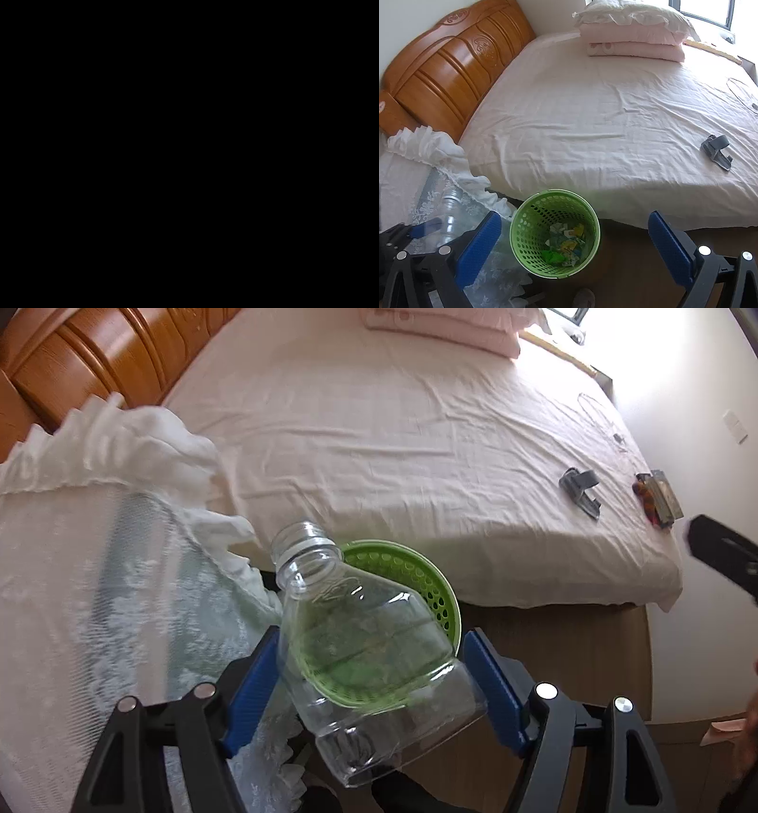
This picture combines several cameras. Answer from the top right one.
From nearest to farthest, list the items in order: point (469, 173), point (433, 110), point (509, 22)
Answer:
point (469, 173), point (433, 110), point (509, 22)

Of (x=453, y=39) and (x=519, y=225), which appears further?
(x=453, y=39)

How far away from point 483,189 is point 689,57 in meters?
1.41

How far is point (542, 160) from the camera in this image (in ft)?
2.07

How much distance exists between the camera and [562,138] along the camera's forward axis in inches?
26.43

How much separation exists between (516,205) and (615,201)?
36.9 cm

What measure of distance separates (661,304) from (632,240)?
440 mm

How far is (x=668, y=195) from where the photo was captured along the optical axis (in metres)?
0.49

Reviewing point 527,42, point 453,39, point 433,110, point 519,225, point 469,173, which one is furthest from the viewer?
point 527,42

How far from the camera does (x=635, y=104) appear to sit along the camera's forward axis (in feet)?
2.33

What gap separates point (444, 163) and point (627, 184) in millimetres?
498

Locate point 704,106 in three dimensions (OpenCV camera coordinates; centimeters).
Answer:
(64.5, -23.8, 65.0)

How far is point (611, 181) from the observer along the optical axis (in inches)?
20.95

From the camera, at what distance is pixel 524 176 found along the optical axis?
617 mm

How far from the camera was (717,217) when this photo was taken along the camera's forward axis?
473 millimetres

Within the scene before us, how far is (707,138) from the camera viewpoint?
553 millimetres

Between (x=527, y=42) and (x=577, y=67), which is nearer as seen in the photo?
(x=577, y=67)

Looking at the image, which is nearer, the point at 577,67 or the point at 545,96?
the point at 545,96

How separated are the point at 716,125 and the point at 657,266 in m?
0.78

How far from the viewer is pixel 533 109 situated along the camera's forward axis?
803 mm

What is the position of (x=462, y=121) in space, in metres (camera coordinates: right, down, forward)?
(-0.567, -0.178, 0.830)

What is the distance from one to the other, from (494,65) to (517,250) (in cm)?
108.7

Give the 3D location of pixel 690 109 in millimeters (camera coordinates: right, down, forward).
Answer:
(545, -206, 649)
